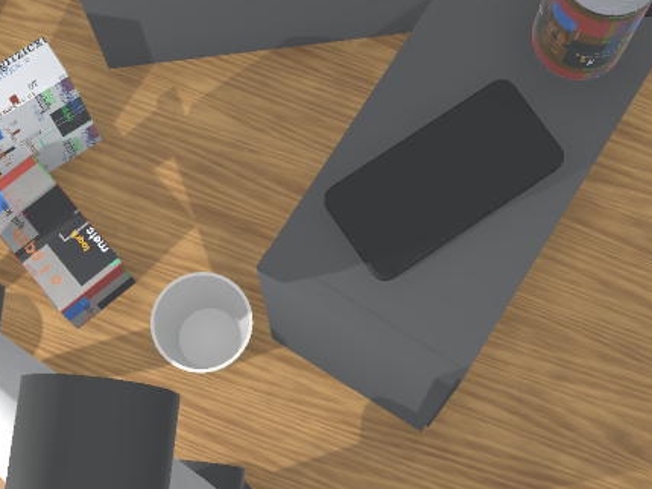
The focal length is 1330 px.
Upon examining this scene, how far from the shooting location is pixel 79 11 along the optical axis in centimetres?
127.6

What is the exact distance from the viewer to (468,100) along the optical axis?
36.83 inches

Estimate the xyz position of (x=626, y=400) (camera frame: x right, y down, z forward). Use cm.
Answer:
(26.8, 13.9, 118.7)

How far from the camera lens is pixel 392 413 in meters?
1.18

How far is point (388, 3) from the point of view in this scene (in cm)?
119.6

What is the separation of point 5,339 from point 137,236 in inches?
20.95

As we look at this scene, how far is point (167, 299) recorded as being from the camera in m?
1.14

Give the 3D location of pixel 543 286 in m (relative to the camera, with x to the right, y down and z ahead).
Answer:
(0.198, 0.038, 1.212)

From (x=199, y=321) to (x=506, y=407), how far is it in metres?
0.29

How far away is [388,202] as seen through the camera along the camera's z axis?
917 millimetres

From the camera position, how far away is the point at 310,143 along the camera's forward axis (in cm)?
124.4

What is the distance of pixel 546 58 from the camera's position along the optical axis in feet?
3.07
